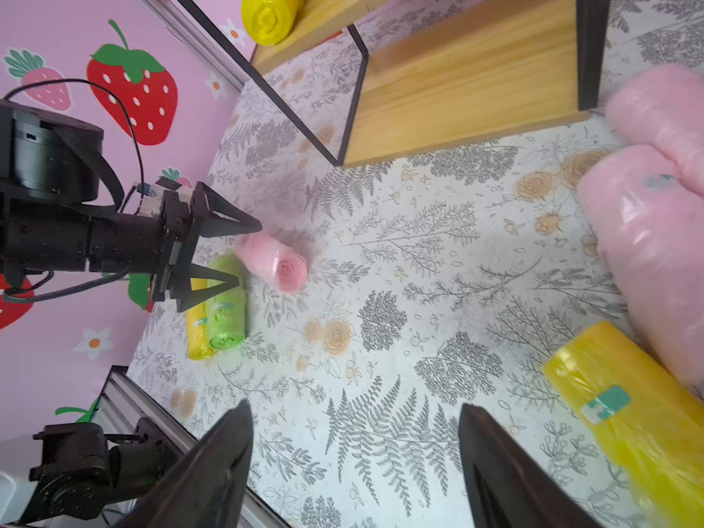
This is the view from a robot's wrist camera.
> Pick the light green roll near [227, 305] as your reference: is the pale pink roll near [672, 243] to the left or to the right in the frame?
right
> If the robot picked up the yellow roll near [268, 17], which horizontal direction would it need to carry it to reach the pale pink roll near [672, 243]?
right
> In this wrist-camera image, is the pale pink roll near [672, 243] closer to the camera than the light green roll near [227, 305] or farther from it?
closer
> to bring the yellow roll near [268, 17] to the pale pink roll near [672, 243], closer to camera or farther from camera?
closer
